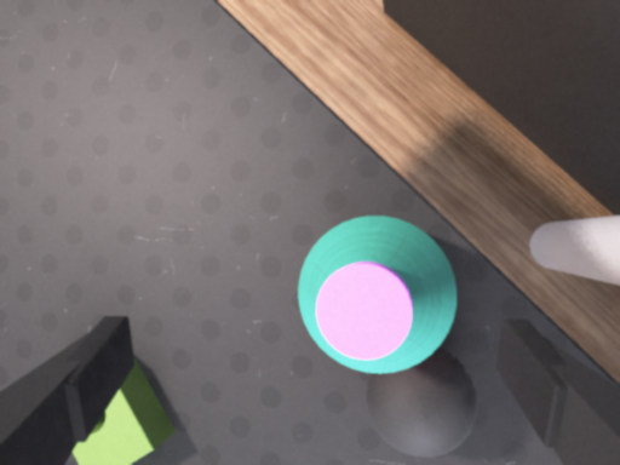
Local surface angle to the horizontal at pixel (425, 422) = 7 degrees
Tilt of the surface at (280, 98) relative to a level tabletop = 0 degrees
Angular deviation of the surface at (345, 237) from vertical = 33 degrees
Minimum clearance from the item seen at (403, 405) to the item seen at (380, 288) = 6 mm
